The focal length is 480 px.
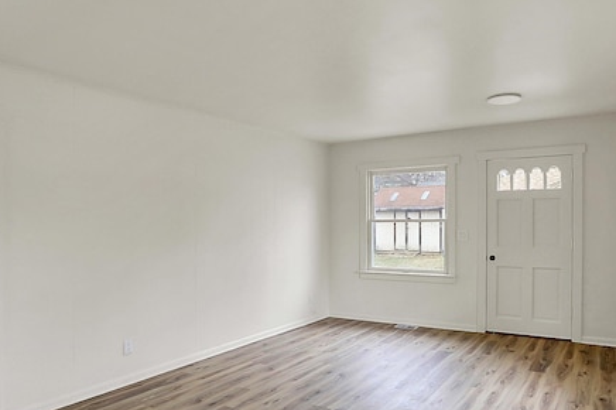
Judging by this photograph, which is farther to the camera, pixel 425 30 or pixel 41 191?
pixel 41 191

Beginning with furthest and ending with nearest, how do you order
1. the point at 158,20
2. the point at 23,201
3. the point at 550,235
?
the point at 550,235, the point at 23,201, the point at 158,20

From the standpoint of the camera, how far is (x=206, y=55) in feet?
11.2

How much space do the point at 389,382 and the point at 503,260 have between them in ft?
8.22

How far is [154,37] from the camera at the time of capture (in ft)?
10.1

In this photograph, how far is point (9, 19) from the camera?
2.81 m

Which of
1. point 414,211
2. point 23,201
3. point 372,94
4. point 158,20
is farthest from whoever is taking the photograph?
point 414,211

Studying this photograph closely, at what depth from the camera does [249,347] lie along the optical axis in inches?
210

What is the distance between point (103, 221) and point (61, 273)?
1.78 feet

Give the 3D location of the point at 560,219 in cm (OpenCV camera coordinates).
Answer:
(293, 18, 539)

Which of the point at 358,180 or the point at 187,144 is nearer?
the point at 187,144

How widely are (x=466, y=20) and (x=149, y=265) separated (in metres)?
3.33

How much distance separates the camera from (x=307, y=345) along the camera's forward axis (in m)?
5.35

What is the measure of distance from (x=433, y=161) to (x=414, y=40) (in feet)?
10.8

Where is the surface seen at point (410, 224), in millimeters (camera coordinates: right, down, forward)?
(1417, 269, 6492)

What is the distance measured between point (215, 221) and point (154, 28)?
2.52 m

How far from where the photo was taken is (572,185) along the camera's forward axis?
17.4 feet

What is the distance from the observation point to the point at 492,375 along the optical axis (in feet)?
13.7

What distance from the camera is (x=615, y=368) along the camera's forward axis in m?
4.27

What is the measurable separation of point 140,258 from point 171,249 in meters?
0.36

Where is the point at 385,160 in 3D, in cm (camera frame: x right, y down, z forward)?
(107, -61, 656)

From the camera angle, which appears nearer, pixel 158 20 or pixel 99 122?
pixel 158 20

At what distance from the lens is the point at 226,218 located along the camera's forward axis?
17.4 feet
